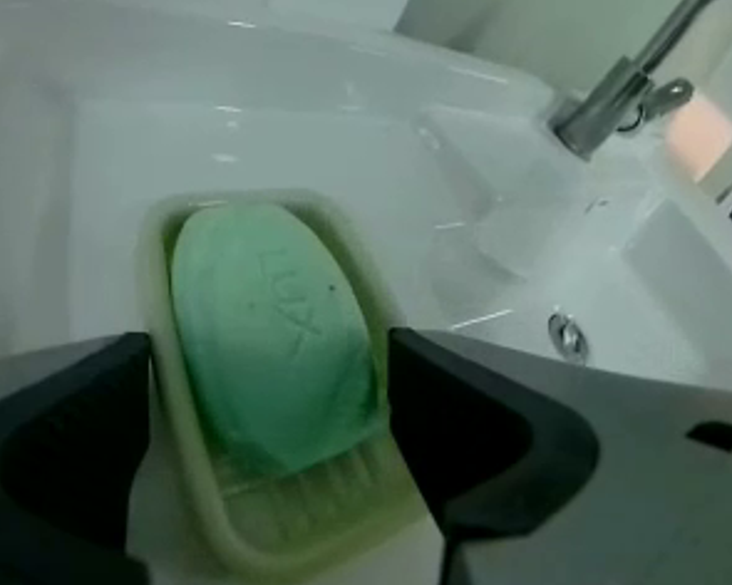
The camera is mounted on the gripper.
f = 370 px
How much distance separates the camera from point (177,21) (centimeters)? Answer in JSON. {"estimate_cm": 12.7}
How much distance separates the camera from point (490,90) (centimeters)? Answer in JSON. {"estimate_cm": 29.3}
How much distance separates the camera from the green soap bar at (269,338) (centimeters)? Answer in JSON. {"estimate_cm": 10.0}
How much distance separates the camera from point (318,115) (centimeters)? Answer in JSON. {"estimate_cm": 21.0}
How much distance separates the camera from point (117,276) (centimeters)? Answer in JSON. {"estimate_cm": 11.0}
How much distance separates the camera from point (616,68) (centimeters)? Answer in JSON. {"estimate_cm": 31.2}
